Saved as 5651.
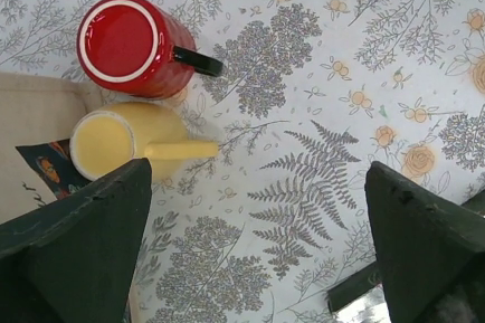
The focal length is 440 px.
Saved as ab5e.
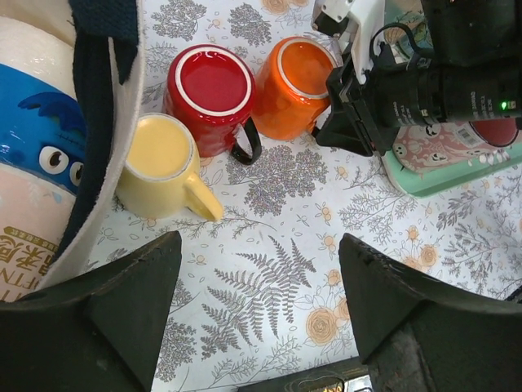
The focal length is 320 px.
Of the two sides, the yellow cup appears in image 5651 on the left.
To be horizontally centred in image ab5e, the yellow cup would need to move right.
